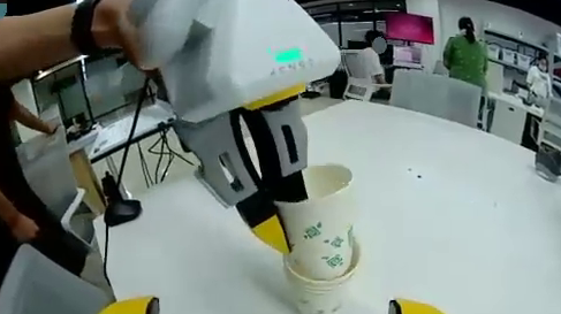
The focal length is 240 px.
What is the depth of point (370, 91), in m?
2.00
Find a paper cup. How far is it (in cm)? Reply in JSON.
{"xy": [318, 223], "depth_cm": 17.6}
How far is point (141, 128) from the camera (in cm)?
53.2
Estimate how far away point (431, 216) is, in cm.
36.9
